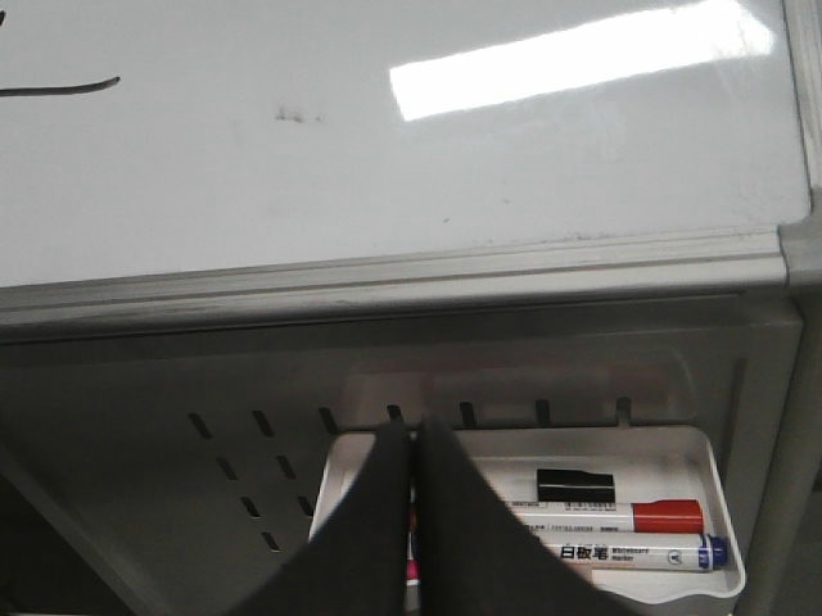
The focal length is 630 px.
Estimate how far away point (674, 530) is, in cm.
29.8
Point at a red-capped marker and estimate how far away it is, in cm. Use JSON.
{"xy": [642, 515], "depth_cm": 30.4}
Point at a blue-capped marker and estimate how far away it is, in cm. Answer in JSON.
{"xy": [642, 555], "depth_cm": 29.2}
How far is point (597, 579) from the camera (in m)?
0.288
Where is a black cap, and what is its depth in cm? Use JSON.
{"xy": [574, 487], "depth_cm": 32.1}
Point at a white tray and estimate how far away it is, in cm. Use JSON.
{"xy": [515, 442], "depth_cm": 34.4}
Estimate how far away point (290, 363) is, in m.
0.324
